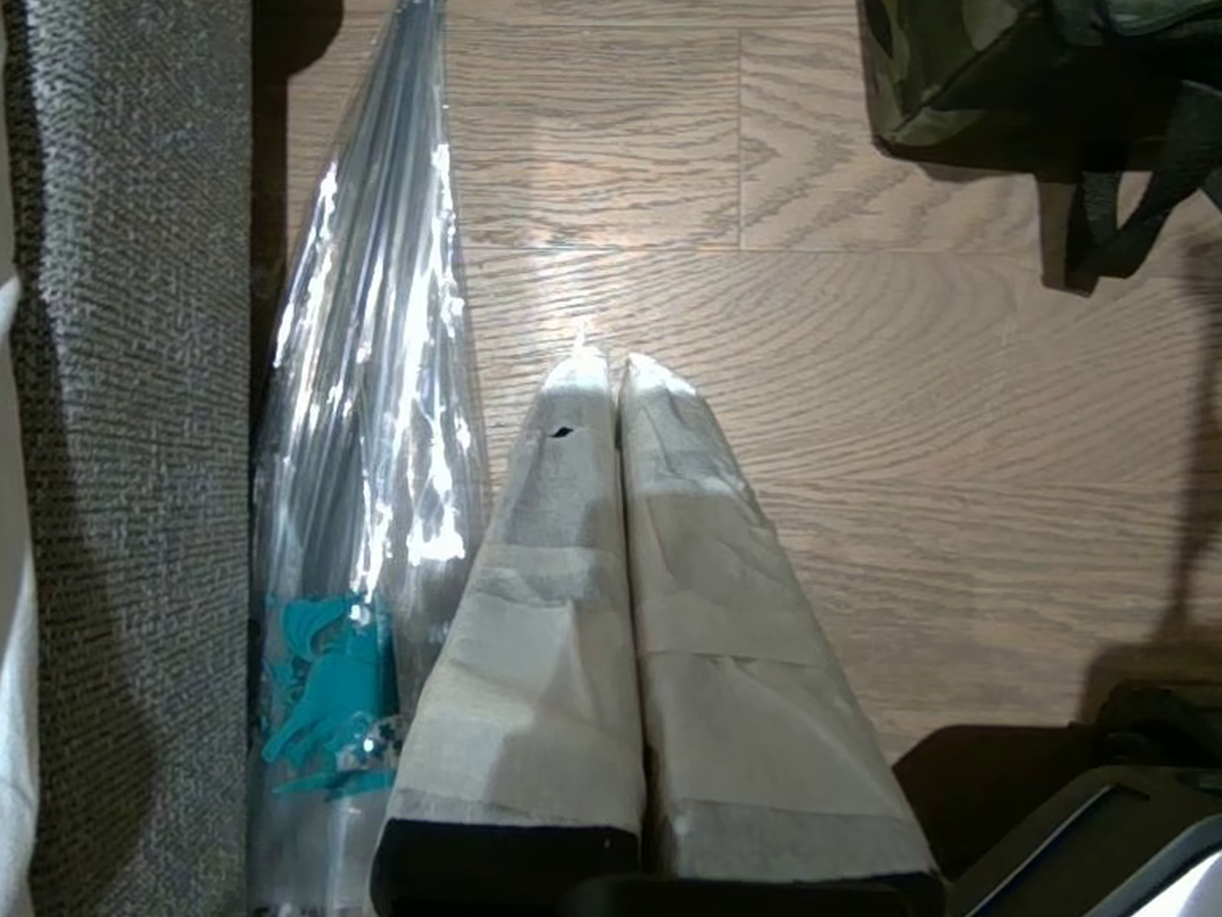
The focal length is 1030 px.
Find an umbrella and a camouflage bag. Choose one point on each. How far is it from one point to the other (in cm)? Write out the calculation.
Umbrella: at (367, 453), depth ≈ 53.1 cm
Camouflage bag: at (1194, 5), depth ≈ 41.6 cm
Offset across the image ≈ 39.8 cm
Depth offset = 53.1 − 41.6 = 11.5 cm
Straight-line distance = √(offset across the image² + depth offset²) = √(39.8² + 11.5²) = 41.4 cm
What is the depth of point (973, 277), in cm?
58.9
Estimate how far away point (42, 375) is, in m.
0.29
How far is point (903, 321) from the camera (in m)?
0.59
